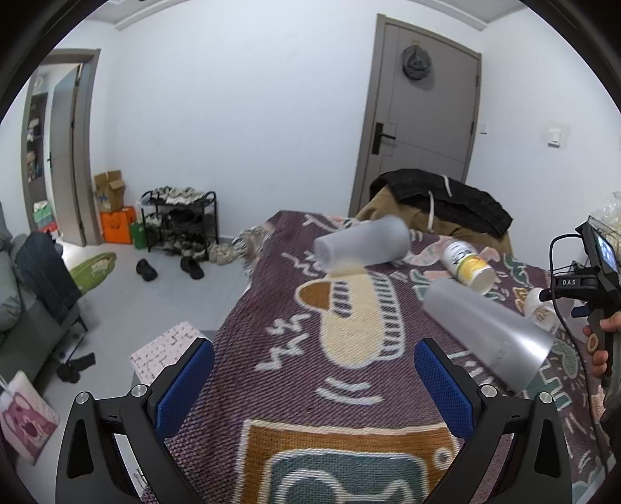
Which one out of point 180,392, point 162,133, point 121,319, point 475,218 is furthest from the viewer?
point 162,133

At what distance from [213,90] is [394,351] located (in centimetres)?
191.0

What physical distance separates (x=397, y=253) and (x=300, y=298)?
0.196 meters

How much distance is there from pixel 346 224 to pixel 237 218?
4.923 ft

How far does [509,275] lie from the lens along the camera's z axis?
458 mm

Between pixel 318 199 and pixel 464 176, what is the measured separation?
1.191 m

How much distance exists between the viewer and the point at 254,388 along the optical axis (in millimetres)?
181

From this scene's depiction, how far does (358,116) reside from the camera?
1367mm

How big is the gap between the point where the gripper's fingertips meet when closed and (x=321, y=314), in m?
0.155

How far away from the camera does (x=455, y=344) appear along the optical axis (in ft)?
0.840

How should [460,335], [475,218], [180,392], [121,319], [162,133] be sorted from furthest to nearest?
[162,133] → [121,319] → [475,218] → [460,335] → [180,392]

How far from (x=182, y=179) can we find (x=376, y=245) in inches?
71.96

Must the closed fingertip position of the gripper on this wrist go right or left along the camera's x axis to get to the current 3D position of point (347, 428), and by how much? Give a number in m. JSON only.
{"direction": "right", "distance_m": 0.028}

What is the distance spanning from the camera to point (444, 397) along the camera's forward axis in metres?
0.074

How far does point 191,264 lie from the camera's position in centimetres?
156.6

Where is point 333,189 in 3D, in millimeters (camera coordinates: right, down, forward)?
(153, -580, 1652)

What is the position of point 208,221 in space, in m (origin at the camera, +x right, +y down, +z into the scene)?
(-0.792, -0.360, 1.665)

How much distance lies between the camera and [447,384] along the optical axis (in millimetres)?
73

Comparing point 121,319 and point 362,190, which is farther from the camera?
point 362,190

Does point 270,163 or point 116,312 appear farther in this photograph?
point 270,163

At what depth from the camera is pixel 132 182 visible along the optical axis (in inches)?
63.57

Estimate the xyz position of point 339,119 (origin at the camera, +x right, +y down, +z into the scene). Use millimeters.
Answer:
(184, -1020, 1389)

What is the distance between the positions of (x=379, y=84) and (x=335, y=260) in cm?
157.2

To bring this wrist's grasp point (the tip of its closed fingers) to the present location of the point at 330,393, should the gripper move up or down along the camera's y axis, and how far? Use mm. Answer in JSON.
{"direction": "down", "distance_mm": 75}

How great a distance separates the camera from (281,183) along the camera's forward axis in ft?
5.386

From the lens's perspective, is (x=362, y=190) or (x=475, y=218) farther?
(x=362, y=190)

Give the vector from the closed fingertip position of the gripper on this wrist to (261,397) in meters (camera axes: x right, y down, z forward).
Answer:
(-0.043, 0.072, 0.046)
